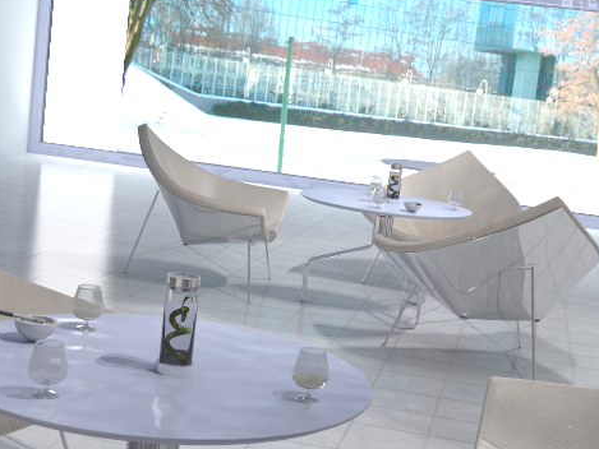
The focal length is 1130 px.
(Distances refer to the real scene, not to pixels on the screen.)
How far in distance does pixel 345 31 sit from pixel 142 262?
6.42 metres

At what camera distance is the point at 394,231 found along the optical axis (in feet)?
20.0

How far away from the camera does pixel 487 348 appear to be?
4957mm

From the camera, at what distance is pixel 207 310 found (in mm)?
5082

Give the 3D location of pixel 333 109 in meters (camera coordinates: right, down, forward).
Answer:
(0.37, -1.23, 12.06)

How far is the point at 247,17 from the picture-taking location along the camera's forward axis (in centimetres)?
1214

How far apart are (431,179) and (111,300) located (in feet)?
7.47

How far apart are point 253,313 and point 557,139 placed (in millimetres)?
7202

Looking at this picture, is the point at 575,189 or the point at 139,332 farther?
the point at 575,189

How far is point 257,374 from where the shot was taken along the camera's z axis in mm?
2174

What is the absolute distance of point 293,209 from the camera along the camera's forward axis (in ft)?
29.5

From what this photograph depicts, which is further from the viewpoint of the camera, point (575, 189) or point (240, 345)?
point (575, 189)

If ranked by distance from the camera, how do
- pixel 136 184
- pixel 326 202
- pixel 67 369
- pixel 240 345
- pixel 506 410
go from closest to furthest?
pixel 67 369
pixel 240 345
pixel 506 410
pixel 326 202
pixel 136 184

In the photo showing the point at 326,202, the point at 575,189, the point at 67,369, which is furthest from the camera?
the point at 575,189

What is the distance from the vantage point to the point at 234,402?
78.0 inches

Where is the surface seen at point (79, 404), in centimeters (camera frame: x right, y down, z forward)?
(-36, 30, 187)

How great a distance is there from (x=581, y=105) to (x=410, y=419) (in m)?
8.33

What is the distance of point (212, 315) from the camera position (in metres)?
4.99

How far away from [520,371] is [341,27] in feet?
25.6

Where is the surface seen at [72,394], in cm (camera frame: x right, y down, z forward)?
(-39, 29, 192)

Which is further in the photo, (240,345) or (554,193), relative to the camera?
(554,193)

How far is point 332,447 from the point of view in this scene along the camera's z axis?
3.43m

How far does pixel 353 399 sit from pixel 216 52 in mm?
10450
